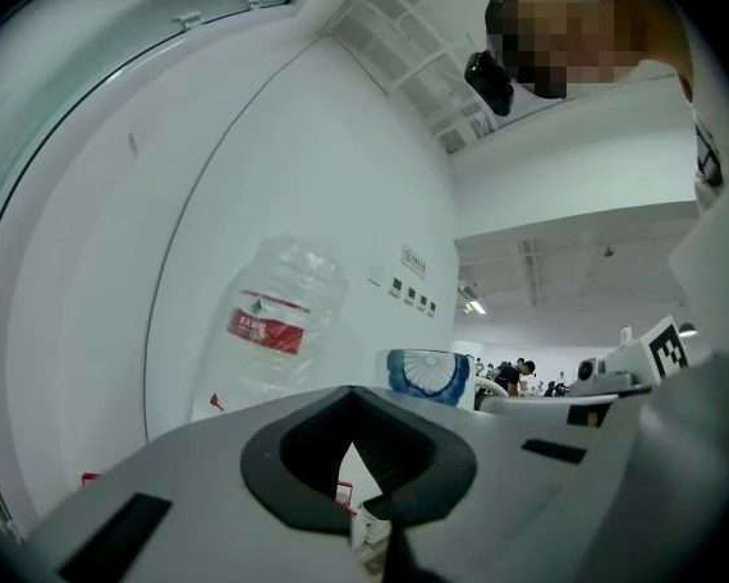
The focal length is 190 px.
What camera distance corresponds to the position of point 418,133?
55.03 inches

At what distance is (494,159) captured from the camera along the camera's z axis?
1475 millimetres

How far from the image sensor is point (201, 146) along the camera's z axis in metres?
0.389

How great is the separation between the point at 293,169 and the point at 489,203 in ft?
5.112

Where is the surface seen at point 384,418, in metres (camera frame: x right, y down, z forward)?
(0.010, 0.058, 0.079)

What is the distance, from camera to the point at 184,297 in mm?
381

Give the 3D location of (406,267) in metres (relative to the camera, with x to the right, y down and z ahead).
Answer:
(0.227, -0.129, 1.045)

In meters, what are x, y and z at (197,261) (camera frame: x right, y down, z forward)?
(-0.441, -0.083, 0.407)

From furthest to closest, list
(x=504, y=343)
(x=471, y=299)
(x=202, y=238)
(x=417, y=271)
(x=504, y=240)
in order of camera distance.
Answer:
(x=504, y=343) > (x=471, y=299) > (x=504, y=240) > (x=417, y=271) > (x=202, y=238)

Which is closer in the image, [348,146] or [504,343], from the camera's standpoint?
[348,146]

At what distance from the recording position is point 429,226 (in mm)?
1265

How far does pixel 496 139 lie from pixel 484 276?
3155 millimetres

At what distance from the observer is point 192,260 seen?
0.398 metres

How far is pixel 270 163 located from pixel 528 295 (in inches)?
233.51

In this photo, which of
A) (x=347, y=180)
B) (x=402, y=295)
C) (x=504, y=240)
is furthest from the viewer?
(x=504, y=240)

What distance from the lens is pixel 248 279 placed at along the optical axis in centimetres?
37.5

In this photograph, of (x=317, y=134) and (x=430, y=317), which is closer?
(x=317, y=134)

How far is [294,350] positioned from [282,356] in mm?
27

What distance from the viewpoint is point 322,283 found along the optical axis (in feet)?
1.357

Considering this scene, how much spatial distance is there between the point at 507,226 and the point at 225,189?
1.679m

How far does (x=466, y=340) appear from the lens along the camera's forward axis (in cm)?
606.6

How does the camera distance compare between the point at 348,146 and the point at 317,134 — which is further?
the point at 348,146

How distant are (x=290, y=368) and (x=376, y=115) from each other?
1471 millimetres
